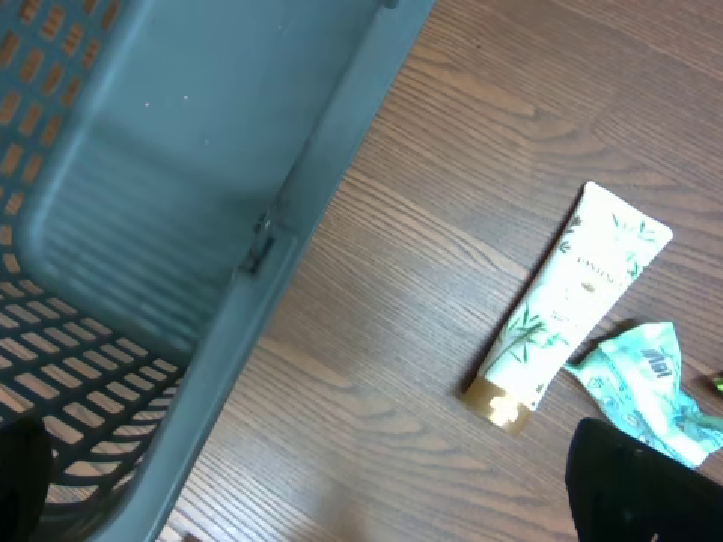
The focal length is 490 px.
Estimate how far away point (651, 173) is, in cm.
40.6
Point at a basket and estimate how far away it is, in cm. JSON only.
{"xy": [86, 149], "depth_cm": 46.3}
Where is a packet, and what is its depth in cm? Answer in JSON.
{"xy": [628, 374], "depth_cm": 37.6}
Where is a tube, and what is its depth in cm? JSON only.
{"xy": [612, 240], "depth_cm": 39.0}
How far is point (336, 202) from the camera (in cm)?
43.6
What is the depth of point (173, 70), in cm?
45.6
